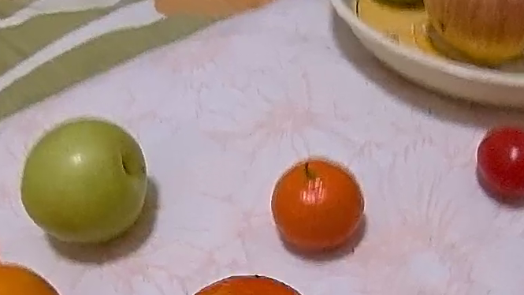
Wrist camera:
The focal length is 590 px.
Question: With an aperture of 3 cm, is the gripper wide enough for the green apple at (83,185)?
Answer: Nope

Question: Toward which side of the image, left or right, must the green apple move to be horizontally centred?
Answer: right

